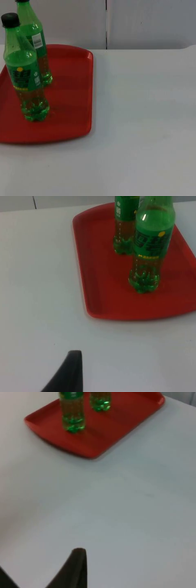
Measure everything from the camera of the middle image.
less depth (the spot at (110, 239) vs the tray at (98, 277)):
tray at (98, 277)
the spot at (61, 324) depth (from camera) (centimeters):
46.7
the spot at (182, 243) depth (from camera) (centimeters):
60.7
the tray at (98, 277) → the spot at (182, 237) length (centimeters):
23.5
